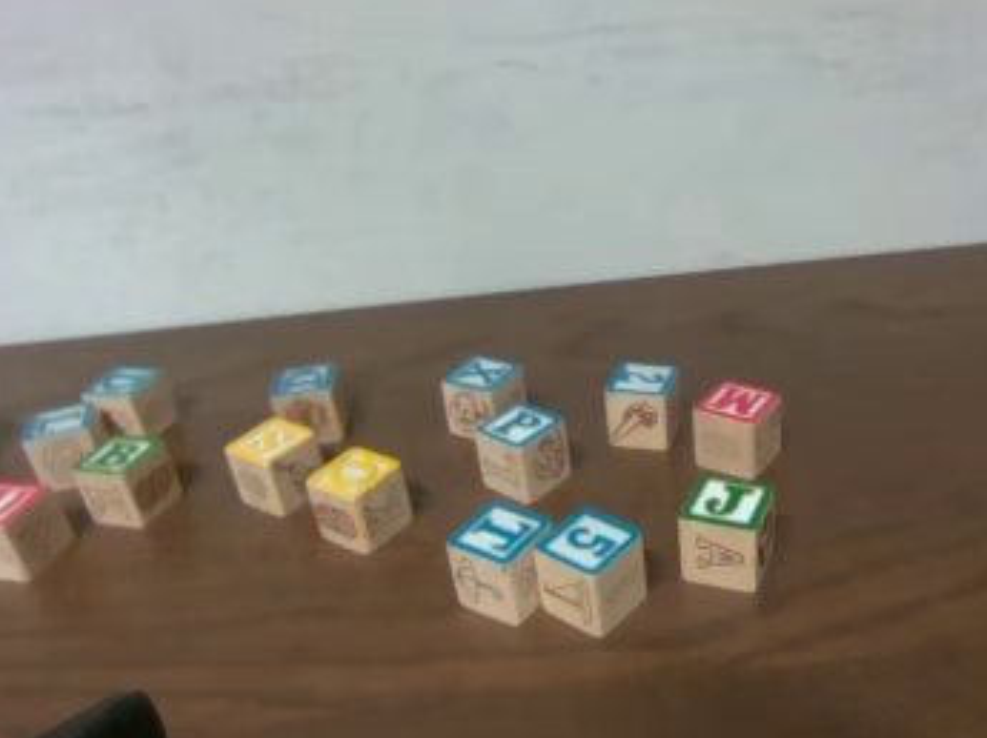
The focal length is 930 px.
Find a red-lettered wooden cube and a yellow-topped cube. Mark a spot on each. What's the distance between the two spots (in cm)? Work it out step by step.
Red-lettered wooden cube: pixel (10, 524), depth ≈ 38.1 cm
Yellow-topped cube: pixel (359, 502), depth ≈ 37.8 cm
Offset in the image plane ≈ 14.6 cm
Depth offset = 38.1 - 37.8 = 0.3 cm
Total distance = √(offset in the image plane² + depth offset²) = √(14.6² + 0.3²) = 14.6 cm
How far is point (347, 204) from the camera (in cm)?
57.9
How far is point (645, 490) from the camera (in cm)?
41.3
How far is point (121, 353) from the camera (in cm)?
58.8
